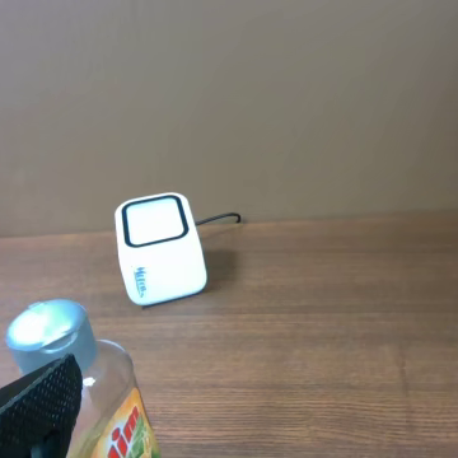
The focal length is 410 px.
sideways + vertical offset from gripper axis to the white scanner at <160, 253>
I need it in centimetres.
Left by 13.1cm / down by 14.1cm.

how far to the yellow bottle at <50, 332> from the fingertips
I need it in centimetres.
Approximately 11.8cm.

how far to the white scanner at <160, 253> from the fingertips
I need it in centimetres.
Approximately 37.7cm.

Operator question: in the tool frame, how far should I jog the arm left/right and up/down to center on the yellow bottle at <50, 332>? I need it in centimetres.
Left by 9.4cm / down by 3.7cm.

